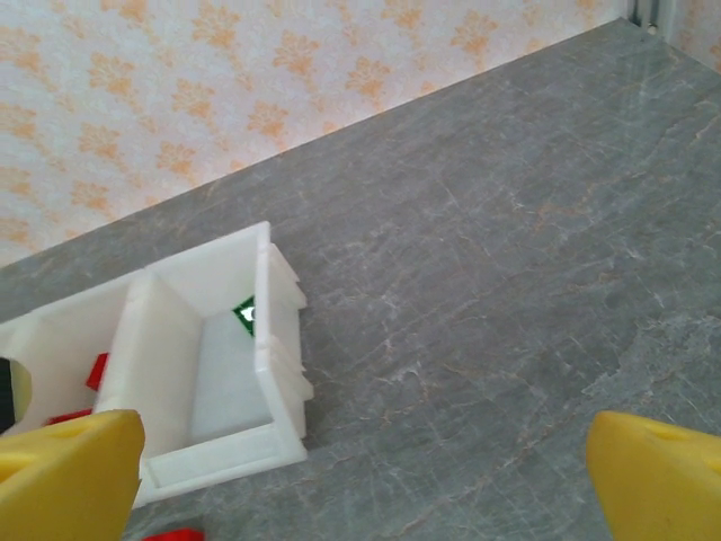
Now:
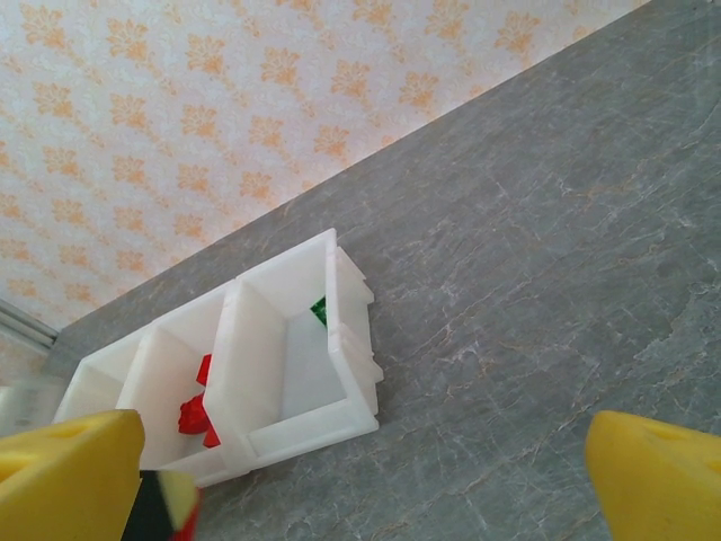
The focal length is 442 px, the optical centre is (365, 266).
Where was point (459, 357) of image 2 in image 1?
[398, 378]
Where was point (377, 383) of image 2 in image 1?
[306, 402]
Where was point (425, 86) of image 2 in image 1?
[375, 74]
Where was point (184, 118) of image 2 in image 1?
[92, 69]
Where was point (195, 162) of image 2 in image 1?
[103, 123]
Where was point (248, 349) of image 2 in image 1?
[154, 356]
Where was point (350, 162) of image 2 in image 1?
[287, 146]
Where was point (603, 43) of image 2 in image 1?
[556, 59]
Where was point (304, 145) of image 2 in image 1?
[237, 121]
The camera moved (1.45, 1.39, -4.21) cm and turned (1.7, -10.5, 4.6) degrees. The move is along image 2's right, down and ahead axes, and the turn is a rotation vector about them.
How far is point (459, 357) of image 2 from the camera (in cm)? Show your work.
In image 1: (398, 378)
Lens distortion: small
With the camera's turn undone = (398, 378) rotated by (-1.7, 10.5, -4.6) degrees = (492, 390)
Disparity in x = 492 - 459 = 33 px
Pixels from centre = 492 - 365 = 127 px
Depth = (focal length * move right - pixels from centre * move ahead) / disparity = (442 * 1.45 - 127 * (-4.21)) / 33 = (640.9 - (-534.67)) / 33 = 1175.57 / 33 = 35.6 cm
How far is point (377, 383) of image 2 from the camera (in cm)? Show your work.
In image 1: (306, 402)
Lens distortion: small
With the camera's turn undone = (306, 402) rotated by (-1.7, 10.5, -4.6) degrees = (399, 417)
Disparity in y = 417 - 383 = 34 px
Pixels from centre = 417 - 266 = 151 px
Depth = (focal length * move down - pixels from centre * move ahead) / disparity = (442 * 1.39 - 151 * (-4.21)) / 34 = (614.38 - (-635.71)) / 34 = 1250.09 / 34 = 36.8 cm
